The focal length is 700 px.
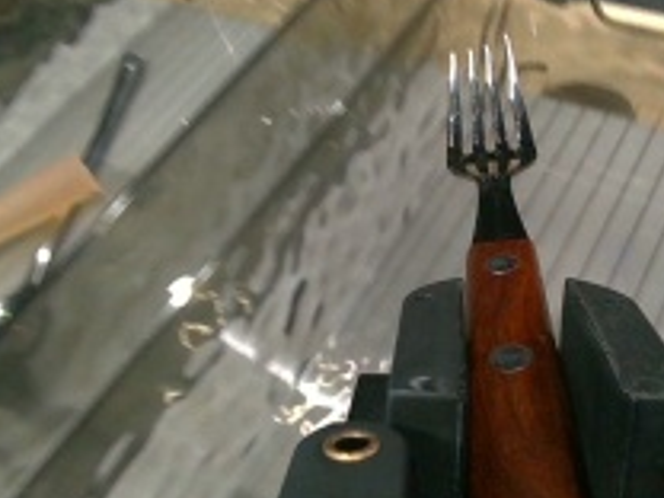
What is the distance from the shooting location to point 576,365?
86mm

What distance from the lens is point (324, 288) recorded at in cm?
23.3

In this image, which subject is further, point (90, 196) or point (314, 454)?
point (90, 196)

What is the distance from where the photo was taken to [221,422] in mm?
209

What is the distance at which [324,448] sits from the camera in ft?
0.226

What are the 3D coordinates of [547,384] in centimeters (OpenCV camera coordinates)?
(2.8, 1.7, 8.5)

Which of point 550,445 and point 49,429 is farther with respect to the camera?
point 49,429

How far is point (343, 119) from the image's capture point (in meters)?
0.211

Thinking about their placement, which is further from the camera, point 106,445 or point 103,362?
point 103,362

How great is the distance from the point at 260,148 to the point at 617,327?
177 mm

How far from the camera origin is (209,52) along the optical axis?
0.360m

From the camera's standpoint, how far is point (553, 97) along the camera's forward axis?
294 mm

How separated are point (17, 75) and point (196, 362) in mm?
238

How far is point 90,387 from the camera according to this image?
0.701 ft

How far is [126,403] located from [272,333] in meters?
0.056

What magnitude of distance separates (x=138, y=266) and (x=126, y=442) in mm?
58

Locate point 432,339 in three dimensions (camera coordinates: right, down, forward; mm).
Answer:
(13, 11, 85)
